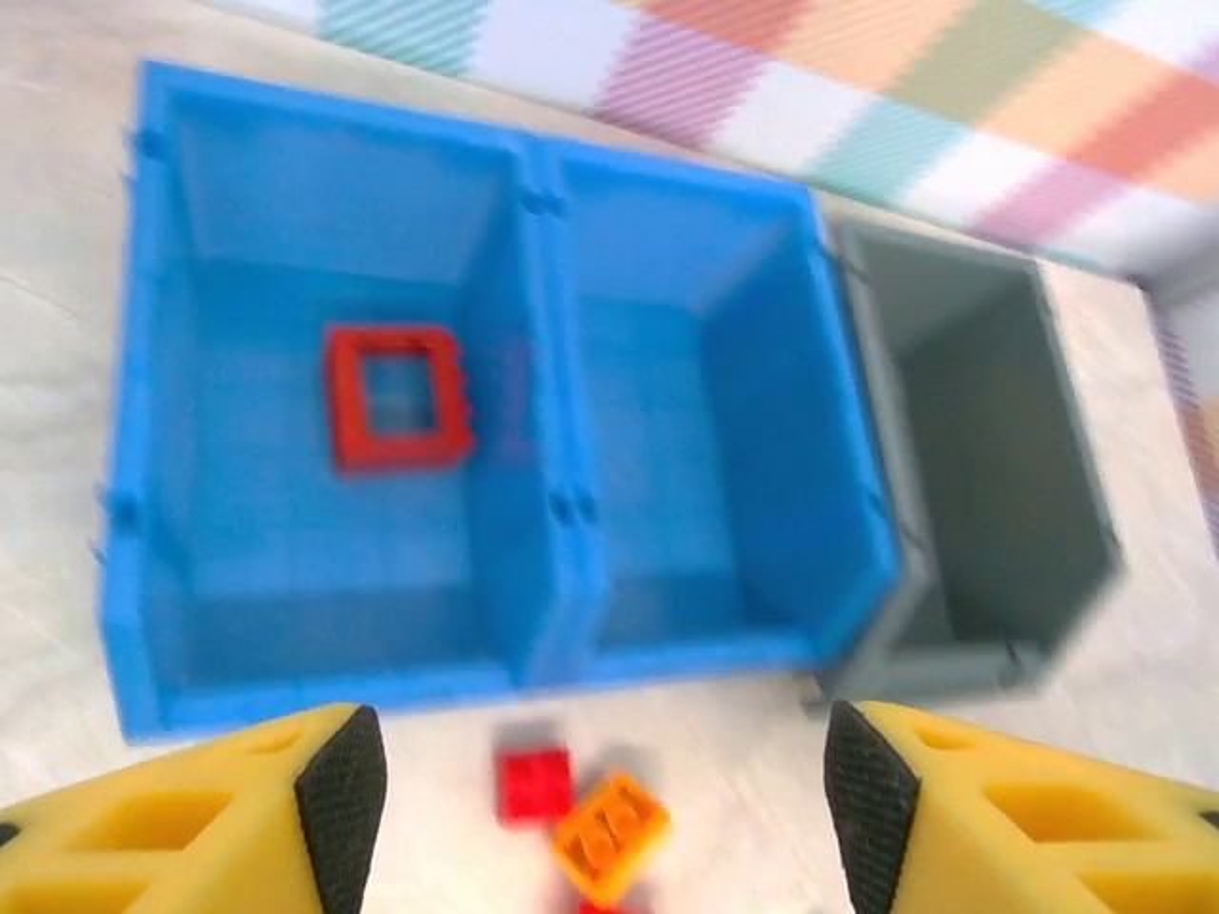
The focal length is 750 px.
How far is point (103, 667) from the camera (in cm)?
30.3
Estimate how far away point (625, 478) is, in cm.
42.1
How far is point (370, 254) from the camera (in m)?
0.376
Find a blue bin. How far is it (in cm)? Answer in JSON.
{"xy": [191, 476], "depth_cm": 31.9}
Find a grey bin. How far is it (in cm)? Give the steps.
Pixel: (991, 457)
Opposite edges: (968, 696), (975, 247)
Span in pixels = √((975 − 968)² + (696 − 247)²) = 449 px
Physical span ≈ 25.2 cm
Depth = focal length × physical span / span in pixels = 750 × 25.2 / 449 = 42.1 cm
